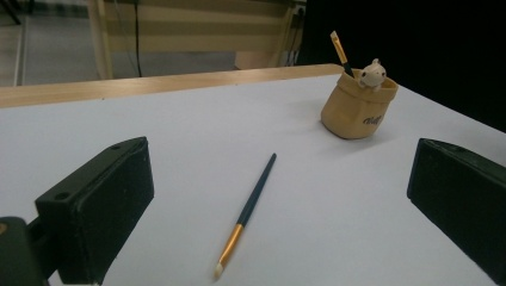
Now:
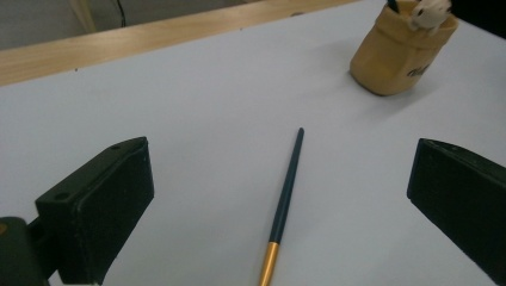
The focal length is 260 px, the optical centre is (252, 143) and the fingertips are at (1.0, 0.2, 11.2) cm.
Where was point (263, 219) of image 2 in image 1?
[234, 211]
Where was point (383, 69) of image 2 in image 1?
[344, 117]
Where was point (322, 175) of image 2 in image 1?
[288, 187]
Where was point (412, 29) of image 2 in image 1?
[361, 86]
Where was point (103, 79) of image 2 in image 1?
[122, 106]
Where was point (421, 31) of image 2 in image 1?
[368, 88]
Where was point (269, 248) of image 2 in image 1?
[235, 229]
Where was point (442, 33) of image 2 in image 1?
[385, 92]
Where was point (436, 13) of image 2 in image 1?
[375, 76]
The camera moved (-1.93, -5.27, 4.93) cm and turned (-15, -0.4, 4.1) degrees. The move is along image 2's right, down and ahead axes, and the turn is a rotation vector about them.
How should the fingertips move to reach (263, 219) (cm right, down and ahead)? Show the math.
Same point in image 1: (234, 211)
Lens distortion: small
Without the rotation = (234, 211) rotated by (15, 0.4, -4.1) degrees = (239, 142)
Parallax in y = 142 - 219 = -77 px
Pixels from centre = 142 - 143 = -1 px
Depth = (focal length × move down - pixels from centre × move ahead) / parallax = (260 × (-5.27) - (-1) × 4.93) / (-77) = (-1370.2 - (-4.93)) / (-77) = -1365.27 / (-77) = 17.7 cm
Right of the camera = (x - centre x) × depth / focal length = (263 - 252) × 17.7 / 260 = 0.7 cm
Down from the camera = (y - centre y) × depth / focal length = (219 - 143) × 17.7 / 260 = 5.2 cm
From the fingertips = (right, down, depth) - fingertips = (0.7, 5.2, 17.7) - (1.0, 0.2, 11.2) = (-0.3, 5.0, 6.5) cm
Would closing now pinch that exact spot? no
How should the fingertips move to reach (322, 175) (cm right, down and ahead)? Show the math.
Same point in image 1: (288, 187)
Lens distortion: small
Without the rotation = (288, 187) rotated by (15, 0.4, -4.1) degrees = (290, 116)
Parallax in y = 116 - 175 = -59 px
Pixels from centre = 116 - 143 = -27 px
Depth = (focal length × move down - pixels from centre × move ahead) / parallax = (260 × (-5.27) - (-27) × 4.93) / (-59) = (-1370.2 - (-133.11)) / (-59) = -1237.09 / (-59) = 21.0 cm
Right of the camera = (x - centre x) × depth / focal length = (322 - 252) × 21.0 / 260 = 5.7 cm
Down from the camera = (y - centre y) × depth / focal length = (175 - 143) × 21.0 / 260 = 2.6 cm
From the fingertips = (right, down, depth) - fingertips = (5.7, 2.6, 21.0) - (1.0, 0.2, 11.2) = (4.7, 2.4, 9.8) cm
Would closing now pinch that exact spot? no
